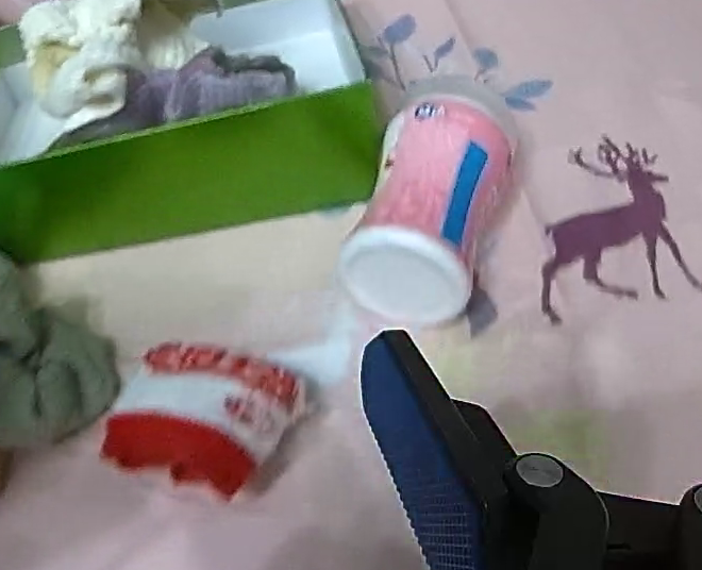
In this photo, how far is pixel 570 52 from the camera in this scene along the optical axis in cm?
41.3

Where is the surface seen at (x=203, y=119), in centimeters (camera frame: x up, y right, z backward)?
(7.6, -6.7, -29.0)

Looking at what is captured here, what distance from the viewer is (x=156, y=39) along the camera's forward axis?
337mm

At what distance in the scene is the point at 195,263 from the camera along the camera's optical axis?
1.083ft

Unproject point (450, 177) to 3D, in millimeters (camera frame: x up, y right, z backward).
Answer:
(44, 43, -274)

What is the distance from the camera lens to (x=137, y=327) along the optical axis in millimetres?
305

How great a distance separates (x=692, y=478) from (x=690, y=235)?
12.5 centimetres

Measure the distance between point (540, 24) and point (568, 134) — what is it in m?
0.132

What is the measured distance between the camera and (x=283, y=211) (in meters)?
0.342

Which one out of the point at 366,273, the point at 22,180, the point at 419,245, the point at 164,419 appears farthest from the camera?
the point at 22,180

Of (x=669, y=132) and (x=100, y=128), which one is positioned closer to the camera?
(x=100, y=128)

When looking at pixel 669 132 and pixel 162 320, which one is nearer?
pixel 162 320

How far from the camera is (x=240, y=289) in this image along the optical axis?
31.6 cm

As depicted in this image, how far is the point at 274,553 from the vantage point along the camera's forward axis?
0.222 meters

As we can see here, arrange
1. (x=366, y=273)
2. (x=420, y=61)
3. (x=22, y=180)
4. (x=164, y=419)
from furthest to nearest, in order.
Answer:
(x=420, y=61) → (x=22, y=180) → (x=366, y=273) → (x=164, y=419)

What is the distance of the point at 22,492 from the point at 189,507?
74 mm

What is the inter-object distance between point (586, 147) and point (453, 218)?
13.2 cm

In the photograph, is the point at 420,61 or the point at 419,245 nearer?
the point at 419,245

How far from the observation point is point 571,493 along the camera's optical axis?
3.24 inches

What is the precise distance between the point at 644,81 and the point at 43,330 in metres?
0.375

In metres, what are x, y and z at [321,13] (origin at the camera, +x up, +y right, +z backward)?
(0.200, -0.016, -0.459)

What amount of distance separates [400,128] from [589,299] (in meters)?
0.117

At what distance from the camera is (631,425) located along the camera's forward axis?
0.237m
